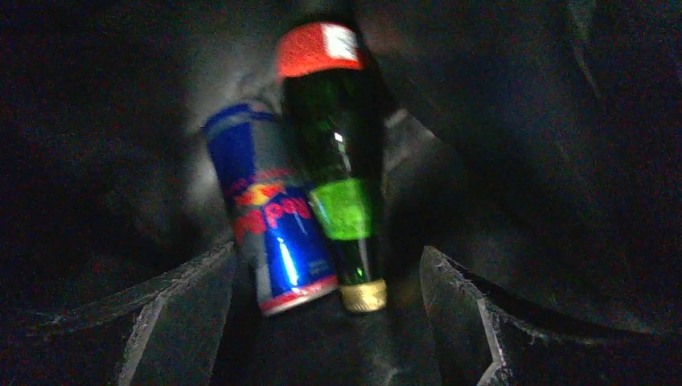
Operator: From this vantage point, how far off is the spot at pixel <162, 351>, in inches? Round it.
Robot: It's 3in away.
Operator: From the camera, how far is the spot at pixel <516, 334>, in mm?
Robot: Roughly 67mm.
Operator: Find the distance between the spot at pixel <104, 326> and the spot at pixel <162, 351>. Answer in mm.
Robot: About 25mm.
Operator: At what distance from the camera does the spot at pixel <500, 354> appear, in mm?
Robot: About 73mm.
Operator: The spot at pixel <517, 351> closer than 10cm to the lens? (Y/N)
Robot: Y
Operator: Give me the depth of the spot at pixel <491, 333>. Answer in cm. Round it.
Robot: The camera is 8cm from the spot at pixel <491, 333>.
